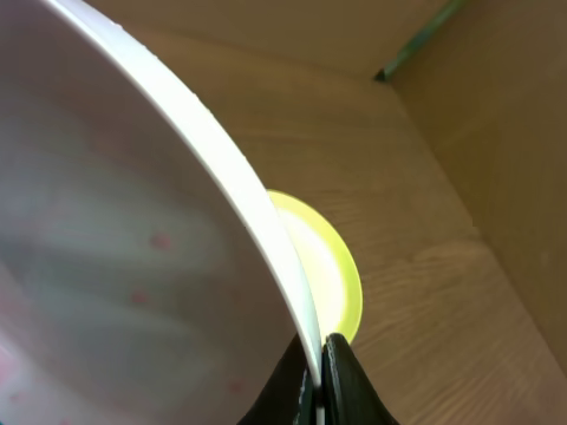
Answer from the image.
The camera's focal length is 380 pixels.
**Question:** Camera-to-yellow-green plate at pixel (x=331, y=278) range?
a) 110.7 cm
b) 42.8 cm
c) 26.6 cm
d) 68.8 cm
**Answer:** b

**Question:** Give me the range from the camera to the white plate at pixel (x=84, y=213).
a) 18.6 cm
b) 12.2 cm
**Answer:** b

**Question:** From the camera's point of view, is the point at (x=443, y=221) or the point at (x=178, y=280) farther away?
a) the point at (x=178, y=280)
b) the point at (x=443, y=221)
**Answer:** b

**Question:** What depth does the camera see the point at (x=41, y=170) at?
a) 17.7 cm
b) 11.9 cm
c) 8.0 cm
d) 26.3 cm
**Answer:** b

